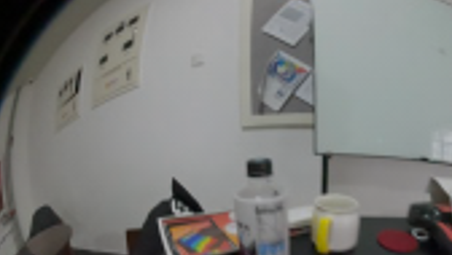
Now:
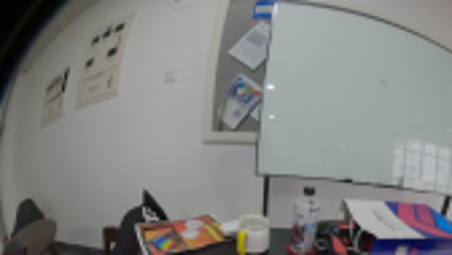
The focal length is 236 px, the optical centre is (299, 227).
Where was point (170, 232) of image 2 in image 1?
[208, 227]
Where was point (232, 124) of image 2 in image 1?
[275, 106]
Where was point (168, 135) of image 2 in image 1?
[200, 124]
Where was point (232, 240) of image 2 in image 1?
[304, 232]
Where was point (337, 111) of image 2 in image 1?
[402, 79]
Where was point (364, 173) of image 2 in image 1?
[439, 151]
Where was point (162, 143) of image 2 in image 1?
[194, 133]
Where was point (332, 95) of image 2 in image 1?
[393, 62]
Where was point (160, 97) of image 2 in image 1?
[187, 84]
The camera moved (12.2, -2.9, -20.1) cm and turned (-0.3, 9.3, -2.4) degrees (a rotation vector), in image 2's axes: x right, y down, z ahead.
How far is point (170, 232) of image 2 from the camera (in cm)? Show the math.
Same point in image 1: (208, 227)
Lens distortion: too large to triangulate
Depth by eye ≈ 67.5 cm
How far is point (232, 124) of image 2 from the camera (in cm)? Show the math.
Same point in image 1: (275, 106)
Lens distortion: too large to triangulate
Depth by eye ≈ 125.9 cm
